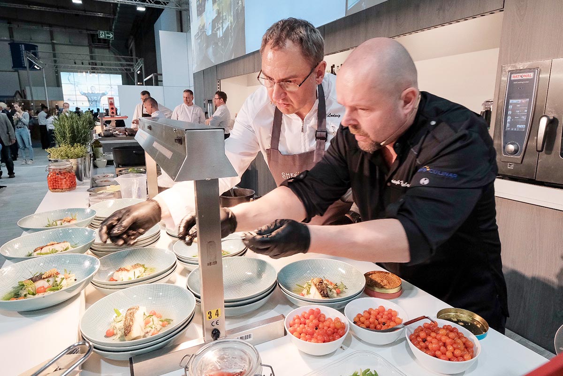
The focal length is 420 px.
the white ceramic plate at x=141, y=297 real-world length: 10.1 in
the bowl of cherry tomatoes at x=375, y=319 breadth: 5.1 in
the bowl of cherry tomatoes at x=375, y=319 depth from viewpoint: 34.0 in
